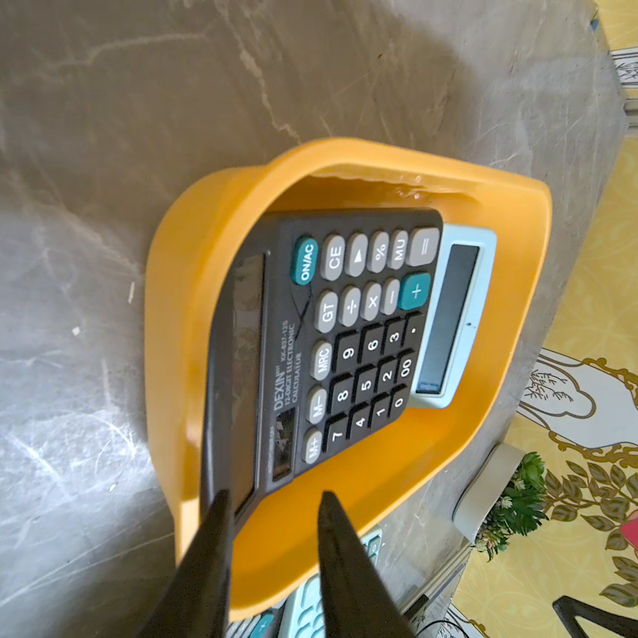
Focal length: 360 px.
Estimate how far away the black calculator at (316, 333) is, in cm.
15.1
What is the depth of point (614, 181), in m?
0.571
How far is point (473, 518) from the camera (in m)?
0.532
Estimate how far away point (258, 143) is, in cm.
15.1
